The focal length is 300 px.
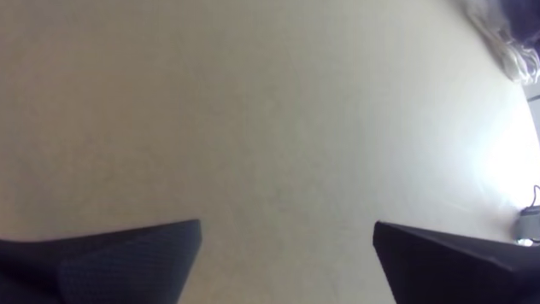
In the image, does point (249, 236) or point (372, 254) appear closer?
point (249, 236)

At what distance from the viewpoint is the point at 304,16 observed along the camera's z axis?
13.56 inches

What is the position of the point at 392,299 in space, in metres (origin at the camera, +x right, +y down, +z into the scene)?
(0.150, 0.183, 0.310)

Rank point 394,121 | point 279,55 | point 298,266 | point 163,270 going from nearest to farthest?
1. point 163,270
2. point 298,266
3. point 279,55
4. point 394,121

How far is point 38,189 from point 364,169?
0.344m

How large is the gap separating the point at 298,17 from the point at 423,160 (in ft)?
0.834

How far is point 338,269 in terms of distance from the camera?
29.3 centimetres

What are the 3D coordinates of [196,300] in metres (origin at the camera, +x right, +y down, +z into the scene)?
(-0.068, 0.134, 0.239)

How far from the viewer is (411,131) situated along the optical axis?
37.1 cm

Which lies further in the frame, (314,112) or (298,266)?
(314,112)

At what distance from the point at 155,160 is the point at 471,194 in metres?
0.464

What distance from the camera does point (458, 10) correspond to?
523 mm

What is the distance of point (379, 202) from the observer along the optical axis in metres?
0.329

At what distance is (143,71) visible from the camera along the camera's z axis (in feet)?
0.860

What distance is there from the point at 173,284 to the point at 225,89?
22.9 cm

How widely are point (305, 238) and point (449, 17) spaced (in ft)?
1.794

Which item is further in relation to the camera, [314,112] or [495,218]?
[495,218]

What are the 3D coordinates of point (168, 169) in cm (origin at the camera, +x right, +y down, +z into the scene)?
(-9.1, 1.6, 25.5)

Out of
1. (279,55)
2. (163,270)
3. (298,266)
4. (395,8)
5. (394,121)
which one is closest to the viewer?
(163,270)

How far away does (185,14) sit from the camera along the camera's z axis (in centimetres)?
28.9

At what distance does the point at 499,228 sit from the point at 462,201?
6.08 inches

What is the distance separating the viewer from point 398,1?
43.1 cm

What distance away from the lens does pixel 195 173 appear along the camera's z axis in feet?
0.862
